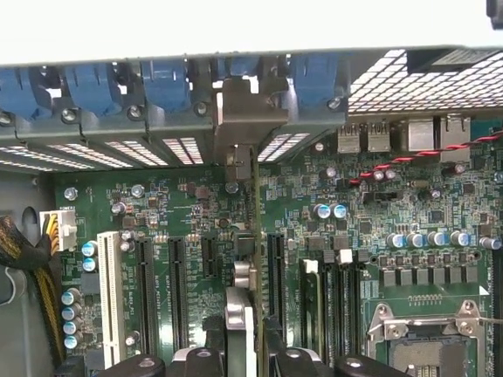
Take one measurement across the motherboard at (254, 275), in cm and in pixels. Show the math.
Actual size ≈ 27.5 cm
Endpoints: (62, 275), (492, 275)
Apparent size = 492 - 62 = 430 px
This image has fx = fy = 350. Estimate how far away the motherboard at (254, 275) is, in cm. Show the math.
Distance = focal length · actual size / apparent size = 350 · 27.5 / 430 = 22.4 cm
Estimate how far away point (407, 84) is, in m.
0.136
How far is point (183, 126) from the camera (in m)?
0.106
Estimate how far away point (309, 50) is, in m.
0.066
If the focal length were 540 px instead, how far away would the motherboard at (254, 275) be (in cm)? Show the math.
Distance = focal length · actual size / apparent size = 540 · 27.5 / 430 = 34.5 cm
